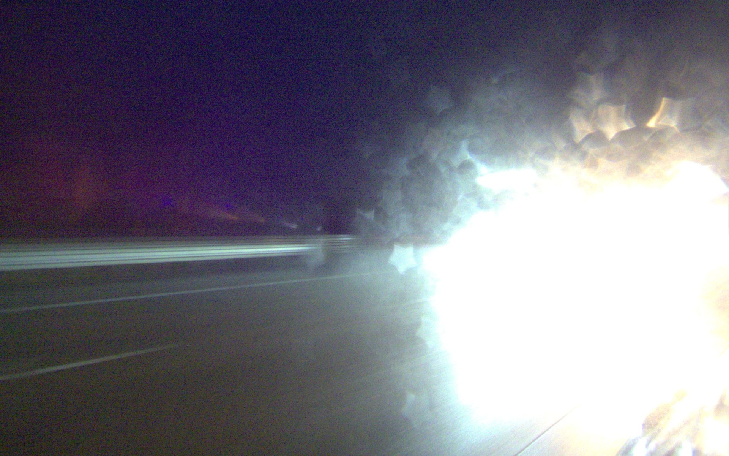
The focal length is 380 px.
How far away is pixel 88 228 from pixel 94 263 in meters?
0.93

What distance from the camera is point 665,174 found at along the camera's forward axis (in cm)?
5665

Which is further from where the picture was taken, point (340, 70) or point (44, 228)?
point (44, 228)

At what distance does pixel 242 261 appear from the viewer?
51.0 ft

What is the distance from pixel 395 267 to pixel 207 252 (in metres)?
6.23

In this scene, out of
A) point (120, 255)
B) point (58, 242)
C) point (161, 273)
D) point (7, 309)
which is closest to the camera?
point (7, 309)

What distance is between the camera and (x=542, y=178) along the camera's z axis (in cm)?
1368

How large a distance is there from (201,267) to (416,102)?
45.6ft

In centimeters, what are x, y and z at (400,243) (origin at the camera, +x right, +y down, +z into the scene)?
(194, 90, 1780)

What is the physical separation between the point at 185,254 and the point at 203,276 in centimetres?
128

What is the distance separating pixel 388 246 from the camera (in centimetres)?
1732

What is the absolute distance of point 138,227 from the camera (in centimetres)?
1082

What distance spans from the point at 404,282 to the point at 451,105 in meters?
9.03

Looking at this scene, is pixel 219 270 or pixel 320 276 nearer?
pixel 320 276

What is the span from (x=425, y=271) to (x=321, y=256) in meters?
6.94

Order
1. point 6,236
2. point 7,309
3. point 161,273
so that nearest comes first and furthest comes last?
point 7,309
point 6,236
point 161,273

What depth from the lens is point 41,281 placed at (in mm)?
9642

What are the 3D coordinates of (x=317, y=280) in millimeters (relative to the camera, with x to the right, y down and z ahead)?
(-1144, 1473, 10130)

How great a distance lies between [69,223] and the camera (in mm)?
9882

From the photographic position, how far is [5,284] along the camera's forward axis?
9030 millimetres

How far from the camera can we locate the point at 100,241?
1025cm

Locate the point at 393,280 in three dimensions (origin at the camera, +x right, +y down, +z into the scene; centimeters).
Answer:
(94, 149, 1025)

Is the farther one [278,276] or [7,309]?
[278,276]
